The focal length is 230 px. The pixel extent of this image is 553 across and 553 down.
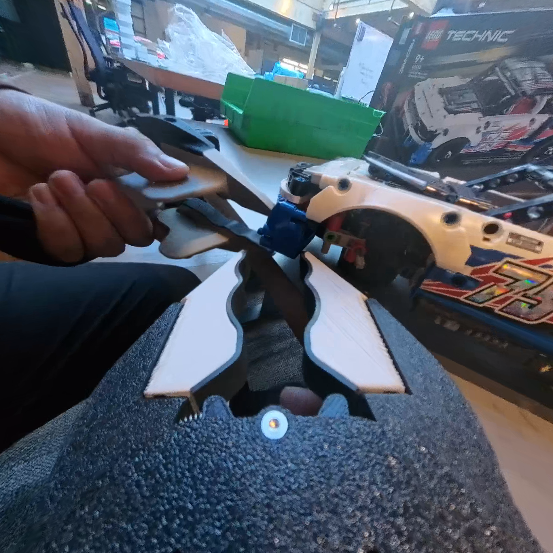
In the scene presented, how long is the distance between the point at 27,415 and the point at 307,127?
54.8cm

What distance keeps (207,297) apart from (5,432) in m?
0.26

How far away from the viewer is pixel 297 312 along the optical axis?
0.15 metres

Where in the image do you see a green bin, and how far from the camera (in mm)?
(299,119), 427 mm

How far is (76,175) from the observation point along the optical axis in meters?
0.14

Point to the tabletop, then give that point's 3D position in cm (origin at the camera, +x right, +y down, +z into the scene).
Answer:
[260,162], at (-2.6, -18.2, 37.1)

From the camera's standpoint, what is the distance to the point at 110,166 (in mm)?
142

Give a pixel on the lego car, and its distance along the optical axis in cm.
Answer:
[419, 215], 10.0 cm

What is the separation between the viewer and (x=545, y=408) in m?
0.12

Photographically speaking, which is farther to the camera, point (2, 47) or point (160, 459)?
point (2, 47)

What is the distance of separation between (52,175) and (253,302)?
0.667 feet

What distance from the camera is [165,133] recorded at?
15.9 centimetres

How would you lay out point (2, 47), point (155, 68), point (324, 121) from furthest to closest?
point (2, 47) > point (155, 68) > point (324, 121)

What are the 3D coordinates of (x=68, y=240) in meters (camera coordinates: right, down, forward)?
(-0.124, -0.022, 0.139)

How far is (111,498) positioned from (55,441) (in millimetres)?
850

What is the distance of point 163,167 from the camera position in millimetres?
135

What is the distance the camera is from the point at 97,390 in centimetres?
6.2

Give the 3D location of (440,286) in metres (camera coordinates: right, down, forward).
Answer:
(0.078, 0.005, 0.110)

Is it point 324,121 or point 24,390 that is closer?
point 24,390

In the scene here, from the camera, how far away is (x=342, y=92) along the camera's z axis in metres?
2.75
